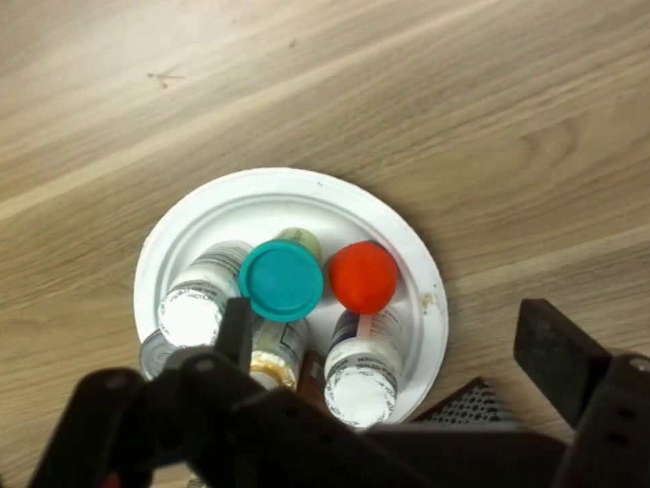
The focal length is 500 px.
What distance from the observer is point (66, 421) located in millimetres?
92

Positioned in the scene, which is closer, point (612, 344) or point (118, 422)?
point (118, 422)

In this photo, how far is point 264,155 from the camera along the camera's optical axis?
0.327 meters

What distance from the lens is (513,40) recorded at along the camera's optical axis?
291 millimetres

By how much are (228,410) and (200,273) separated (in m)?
0.202

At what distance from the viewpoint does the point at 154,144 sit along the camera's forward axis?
1.096ft

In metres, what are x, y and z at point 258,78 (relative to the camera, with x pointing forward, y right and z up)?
(0.313, -0.043, 0.105)

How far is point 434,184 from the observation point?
321 mm

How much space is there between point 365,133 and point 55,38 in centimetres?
21.6

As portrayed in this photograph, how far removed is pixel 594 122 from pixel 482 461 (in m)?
0.270

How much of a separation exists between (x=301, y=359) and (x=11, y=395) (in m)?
0.280

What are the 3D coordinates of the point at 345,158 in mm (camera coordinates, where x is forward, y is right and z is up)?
(322, 13, 55)

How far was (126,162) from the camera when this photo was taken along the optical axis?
34.0 cm

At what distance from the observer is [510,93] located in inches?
11.80

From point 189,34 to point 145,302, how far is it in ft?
0.604

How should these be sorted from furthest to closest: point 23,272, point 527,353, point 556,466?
point 23,272, point 527,353, point 556,466

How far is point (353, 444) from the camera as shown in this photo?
83mm

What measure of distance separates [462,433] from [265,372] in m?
0.199

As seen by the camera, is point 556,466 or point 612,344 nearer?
point 556,466

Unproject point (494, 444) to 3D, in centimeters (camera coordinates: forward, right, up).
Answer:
(9.4, 3.1, -3.7)

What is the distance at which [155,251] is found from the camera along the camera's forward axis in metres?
0.335

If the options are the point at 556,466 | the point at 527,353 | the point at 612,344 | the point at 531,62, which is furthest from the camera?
the point at 612,344

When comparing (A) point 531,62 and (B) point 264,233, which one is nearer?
(A) point 531,62
